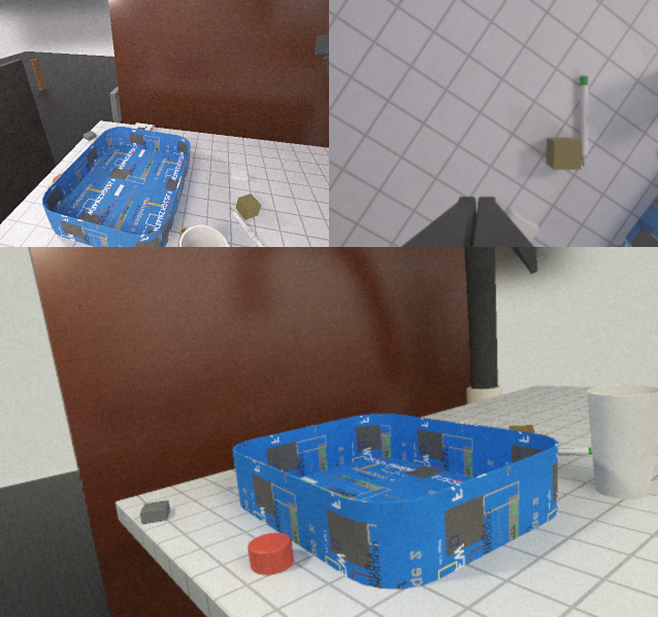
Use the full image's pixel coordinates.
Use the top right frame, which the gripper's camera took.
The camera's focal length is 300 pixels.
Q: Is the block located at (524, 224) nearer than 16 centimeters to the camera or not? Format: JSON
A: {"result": false}
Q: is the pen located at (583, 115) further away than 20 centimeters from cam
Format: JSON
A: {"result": true}
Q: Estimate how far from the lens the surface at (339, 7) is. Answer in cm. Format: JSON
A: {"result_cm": 35.3}
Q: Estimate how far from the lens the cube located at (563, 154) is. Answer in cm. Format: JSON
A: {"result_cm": 35.9}
